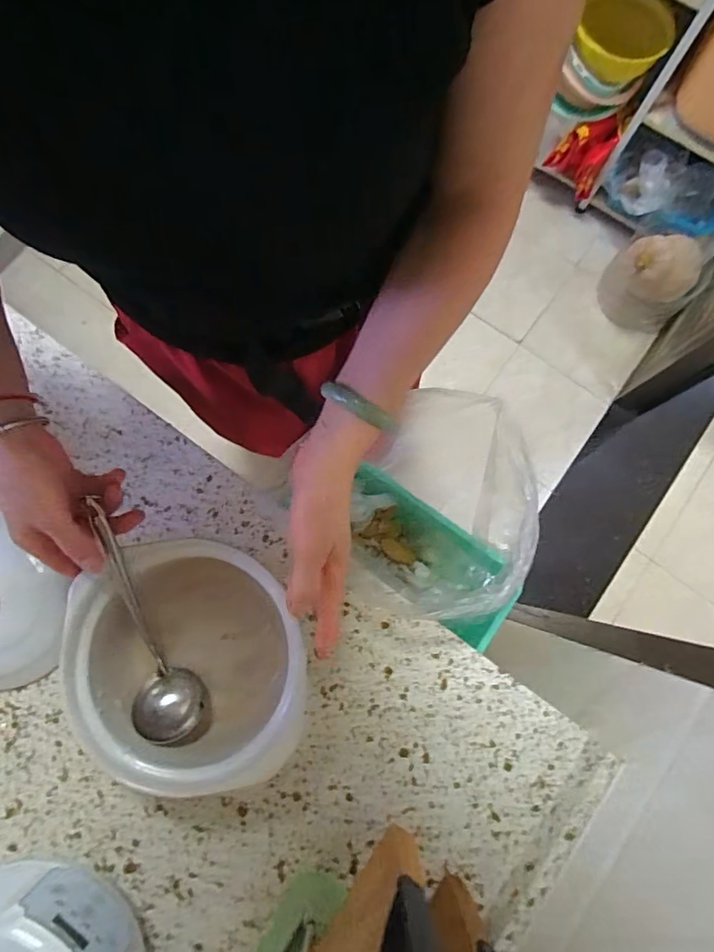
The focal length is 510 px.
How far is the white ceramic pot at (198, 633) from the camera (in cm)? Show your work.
Endpoints: (183, 539), (183, 797)
Actual size ~ 24.5 cm
Size in the image = 797 - 539 = 258 px
Depth = focal length * actual size / size in the image = 510 * 24.5 / 258 = 48.4 cm
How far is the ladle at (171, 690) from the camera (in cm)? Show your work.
Endpoints: (96, 499), (150, 742)
Actual size ~ 22.9 cm
Size in the image = sqrt((150 - 96)**2 + (742 - 499)**2) = 249 px
Depth = focal length * actual size / size in the image = 510 * 22.9 / 249 = 46.9 cm
